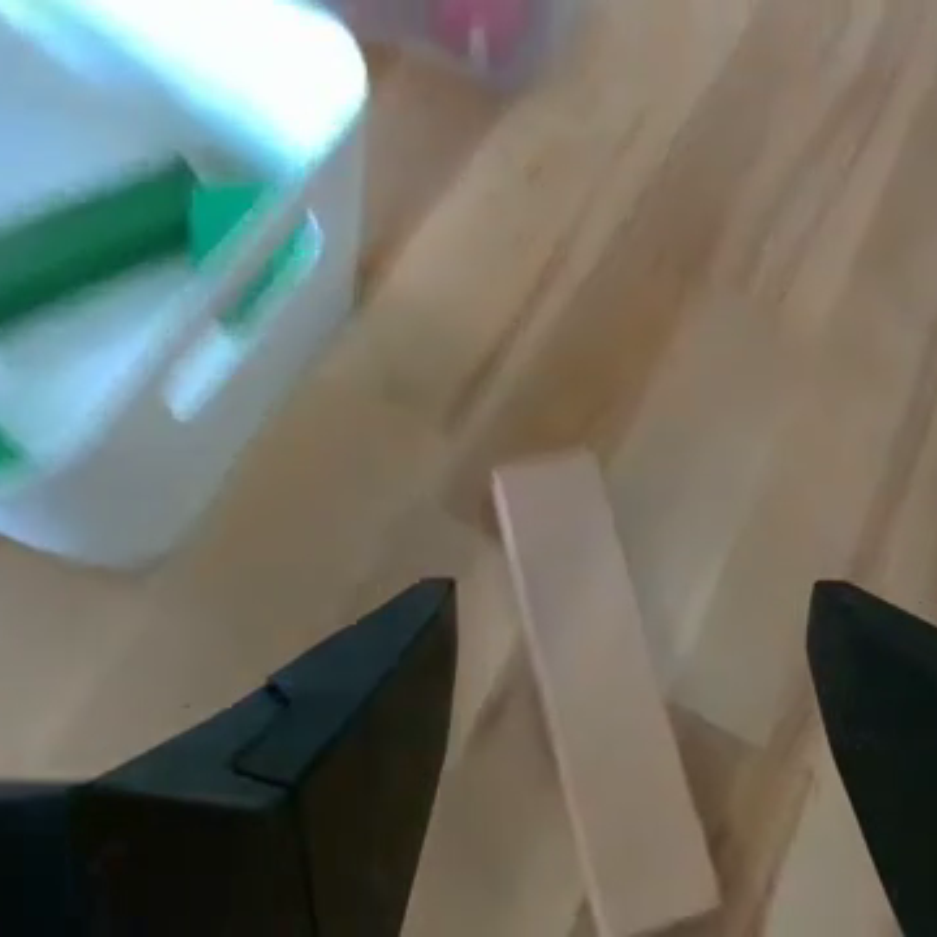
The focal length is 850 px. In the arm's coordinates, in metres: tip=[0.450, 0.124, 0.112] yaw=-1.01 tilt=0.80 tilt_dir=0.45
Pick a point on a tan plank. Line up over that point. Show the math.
Tan plank: at (597, 691)
Going straight down, the gripper lands at: (558, 748)
Error right in the image ≈ 0.010 m
Error up in the image ≈ 0.014 m
Image right, in the arm's axes = (cos(yaw), sin(yaw)) = (cos(-1.01), sin(-1.01)) = (0.532, -0.847)
Image up, in the arm's axes = (-sin(yaw), cos(yaw)) = (0.847, 0.532)
Move = error right * image right + error up * image up = 0.010 * (0.532, -0.847) + 0.014 * (0.847, 0.532) = (0.017, -0.001) m
Target = tip + move = (0.450, 0.124) + (0.017, -0.001) = (0.467, 0.123) m
Length of the move = sqrt(0.017^2 + (-0.001)^2) = 0.017 m
Lined up before moving (within 0.02 m)? 0.017 < 0.02, so yes
